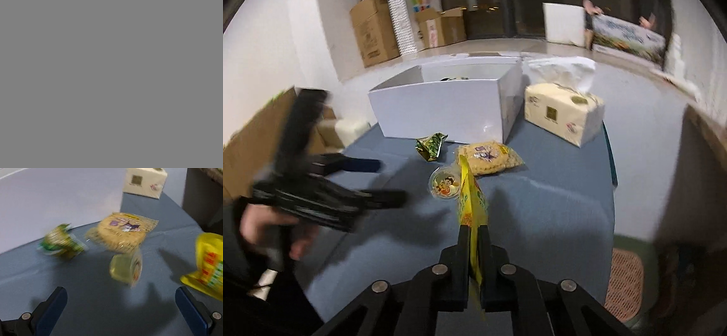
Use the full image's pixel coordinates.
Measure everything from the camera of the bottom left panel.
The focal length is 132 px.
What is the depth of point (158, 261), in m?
0.20
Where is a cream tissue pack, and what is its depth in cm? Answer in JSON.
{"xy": [146, 180], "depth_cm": 27.7}
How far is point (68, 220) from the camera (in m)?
0.19
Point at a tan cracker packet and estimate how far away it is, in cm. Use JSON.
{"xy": [124, 232], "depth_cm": 19.2}
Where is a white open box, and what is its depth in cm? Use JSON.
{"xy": [43, 195], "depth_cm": 13.9}
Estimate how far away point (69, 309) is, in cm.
13.5
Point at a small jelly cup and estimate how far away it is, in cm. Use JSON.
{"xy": [126, 269], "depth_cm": 15.2}
